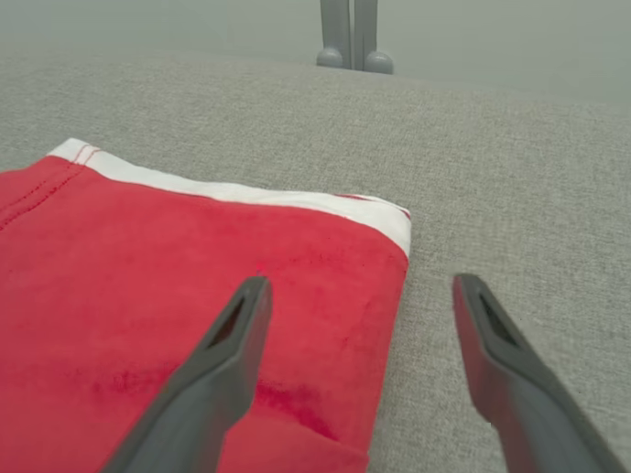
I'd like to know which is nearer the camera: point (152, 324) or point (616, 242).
Point (152, 324), I think.

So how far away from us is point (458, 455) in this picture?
Roughly 13.8 centimetres from the viewpoint.

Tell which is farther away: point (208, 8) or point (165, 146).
Point (208, 8) is further away.

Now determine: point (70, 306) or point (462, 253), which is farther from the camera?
Point (462, 253) is deeper.

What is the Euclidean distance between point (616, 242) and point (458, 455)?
I'd say 12.5 centimetres.

